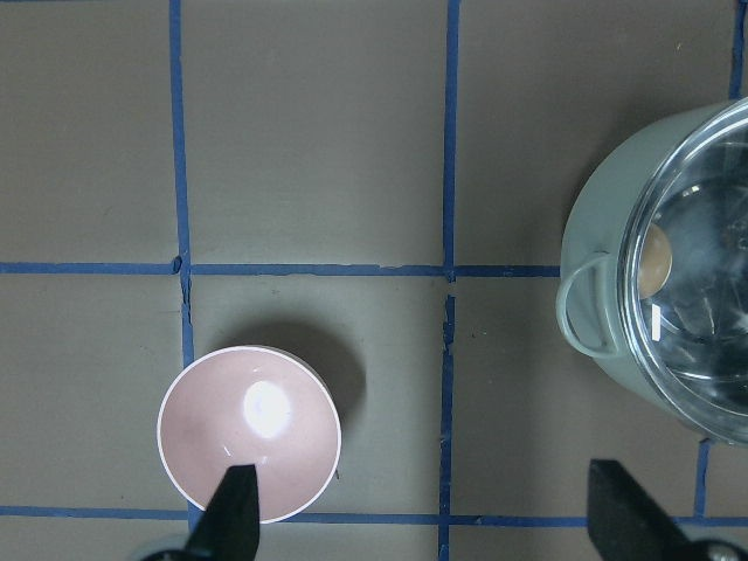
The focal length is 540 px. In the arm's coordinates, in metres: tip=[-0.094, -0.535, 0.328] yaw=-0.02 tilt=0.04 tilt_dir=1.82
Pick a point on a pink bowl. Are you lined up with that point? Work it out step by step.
Pink bowl: at (246, 403)
Where the gripper would land: (398, 319)
Gap right in the image ≈ -0.142 m
Gap up in the image ≈ -0.074 m
Image right, in the arm's axes = (cos(yaw), sin(yaw)) = (cos(-0.02), sin(-0.02)) = (1.000, -0.020)
Image up, in the arm's axes = (-sin(yaw), cos(yaw)) = (0.020, 1.000)
Move = gap right × image right + gap up × image up = -0.142 × (1.000, -0.020) + (-0.074) × (0.020, 1.000) = (-0.143, -0.071) m
Target = tip + move = (-0.094, -0.535) + (-0.143, -0.071) = (-0.237, -0.606) m
Distance to move = √((-0.143)² + (-0.071)²) = 0.160 m
Lined up (within 0.02 m)? 0.160 ≥ 0.02, so no
